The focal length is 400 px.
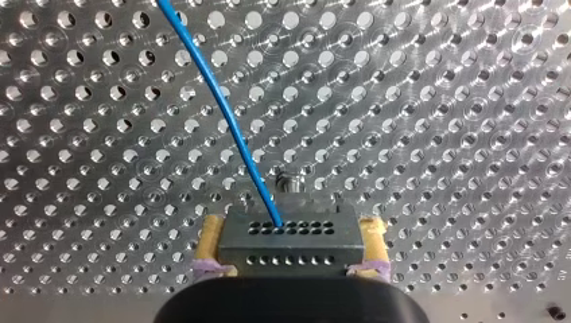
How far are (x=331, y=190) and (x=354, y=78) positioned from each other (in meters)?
0.075

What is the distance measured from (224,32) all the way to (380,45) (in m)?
0.087

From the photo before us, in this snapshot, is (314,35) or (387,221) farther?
(387,221)

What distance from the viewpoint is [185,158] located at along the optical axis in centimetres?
25.6

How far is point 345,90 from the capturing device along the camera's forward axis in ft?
0.788

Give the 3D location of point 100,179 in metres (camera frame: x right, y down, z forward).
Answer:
(-0.120, 0.004, 0.261)

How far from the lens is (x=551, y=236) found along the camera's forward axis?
0.959 ft

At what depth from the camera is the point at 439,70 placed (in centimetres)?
23.6

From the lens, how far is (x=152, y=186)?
0.868 ft

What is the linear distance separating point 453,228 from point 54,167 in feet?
0.883

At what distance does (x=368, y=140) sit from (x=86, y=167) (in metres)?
0.179

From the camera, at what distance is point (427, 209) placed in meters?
0.279

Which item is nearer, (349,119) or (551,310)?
(349,119)

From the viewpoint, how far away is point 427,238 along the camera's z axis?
11.45 inches

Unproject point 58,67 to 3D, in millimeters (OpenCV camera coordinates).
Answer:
(-128, -59, 229)

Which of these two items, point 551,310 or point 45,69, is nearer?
point 45,69

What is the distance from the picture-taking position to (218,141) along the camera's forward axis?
0.829ft

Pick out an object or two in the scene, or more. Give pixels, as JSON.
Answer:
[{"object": "blue cable", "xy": [232, 123]}, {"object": "connector", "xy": [290, 238]}]
